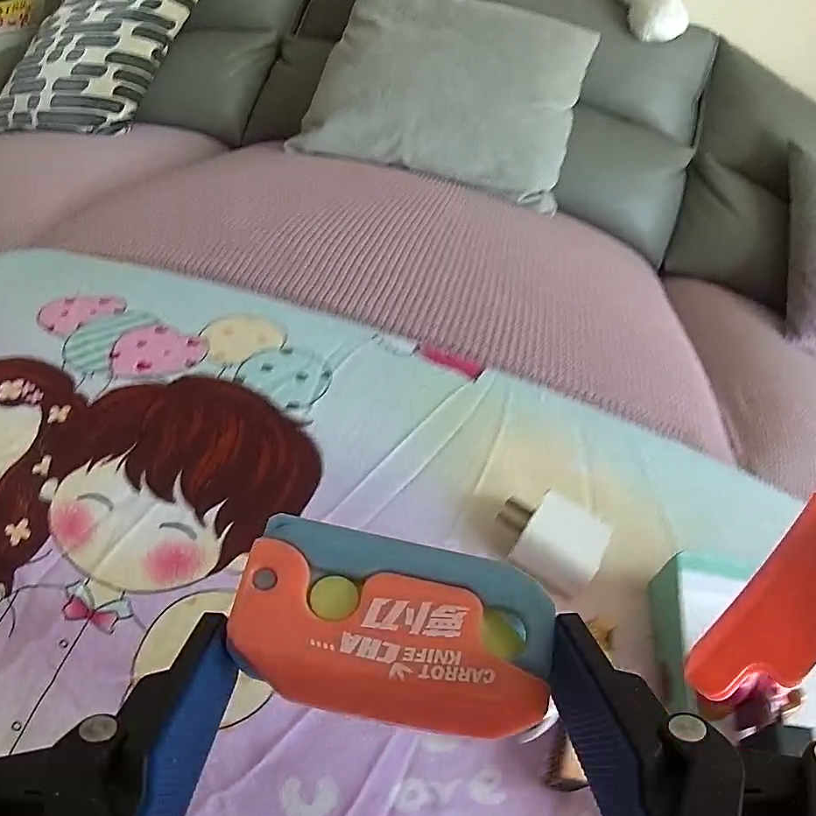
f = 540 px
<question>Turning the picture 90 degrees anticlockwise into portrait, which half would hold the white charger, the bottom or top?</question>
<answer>Top</answer>
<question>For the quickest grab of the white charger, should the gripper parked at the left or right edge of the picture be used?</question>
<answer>Right</answer>
